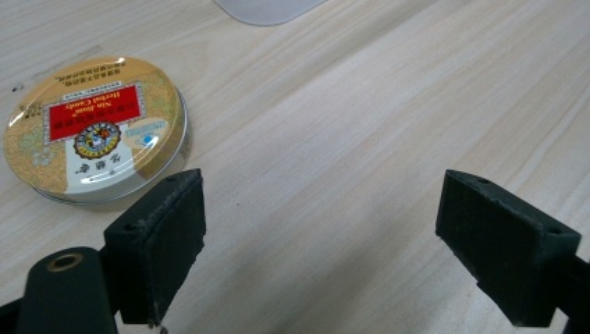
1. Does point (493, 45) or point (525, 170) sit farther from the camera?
point (493, 45)
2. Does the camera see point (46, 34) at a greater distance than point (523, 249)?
yes
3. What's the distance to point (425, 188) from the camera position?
142 mm
